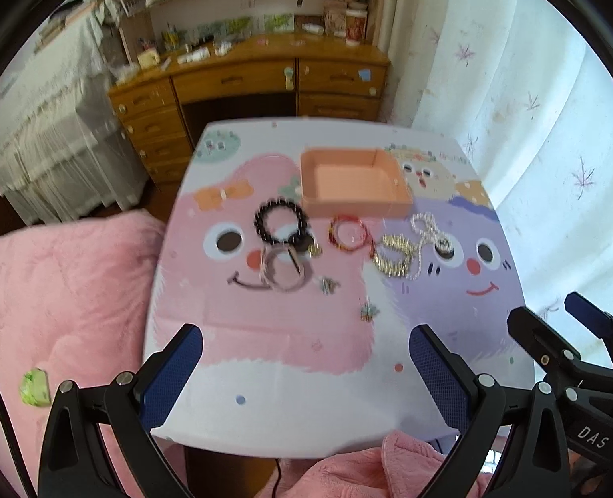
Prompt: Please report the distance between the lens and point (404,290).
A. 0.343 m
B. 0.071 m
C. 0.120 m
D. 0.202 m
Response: A

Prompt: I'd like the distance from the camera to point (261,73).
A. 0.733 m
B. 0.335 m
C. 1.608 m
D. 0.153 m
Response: A

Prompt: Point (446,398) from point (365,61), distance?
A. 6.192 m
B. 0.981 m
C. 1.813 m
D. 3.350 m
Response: B

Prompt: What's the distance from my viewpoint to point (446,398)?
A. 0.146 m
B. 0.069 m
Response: B

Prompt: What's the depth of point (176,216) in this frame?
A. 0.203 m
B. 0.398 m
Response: B

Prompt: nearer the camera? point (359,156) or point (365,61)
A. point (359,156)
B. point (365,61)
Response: A

